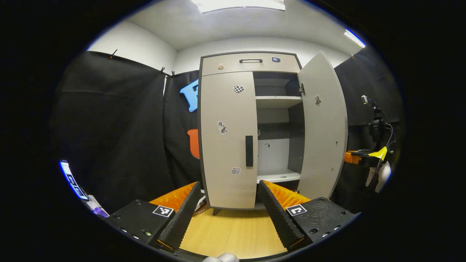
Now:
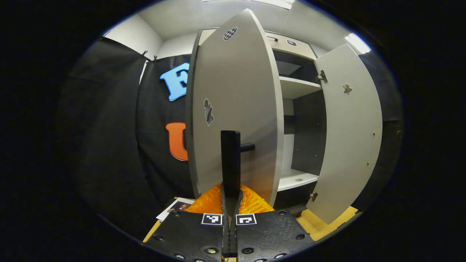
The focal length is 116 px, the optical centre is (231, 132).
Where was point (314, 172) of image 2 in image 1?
[299, 172]
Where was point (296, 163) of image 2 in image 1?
[290, 163]
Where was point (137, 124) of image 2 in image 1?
[163, 130]
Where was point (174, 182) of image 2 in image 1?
[193, 176]
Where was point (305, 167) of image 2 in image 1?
[295, 168]
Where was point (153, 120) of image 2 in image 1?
[177, 127]
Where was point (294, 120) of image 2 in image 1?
[288, 127]
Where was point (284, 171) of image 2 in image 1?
[277, 170]
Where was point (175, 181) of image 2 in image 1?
[194, 175]
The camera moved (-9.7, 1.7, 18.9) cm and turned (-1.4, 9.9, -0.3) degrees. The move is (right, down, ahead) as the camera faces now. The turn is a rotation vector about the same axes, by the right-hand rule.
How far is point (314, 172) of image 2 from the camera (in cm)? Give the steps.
In image 1: (299, 172)
Lens distortion: too large to triangulate
Estimated depth ≈ 37.8 cm
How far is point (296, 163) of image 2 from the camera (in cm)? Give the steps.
In image 1: (290, 163)
Lens distortion: too large to triangulate
Estimated depth ≈ 53.0 cm
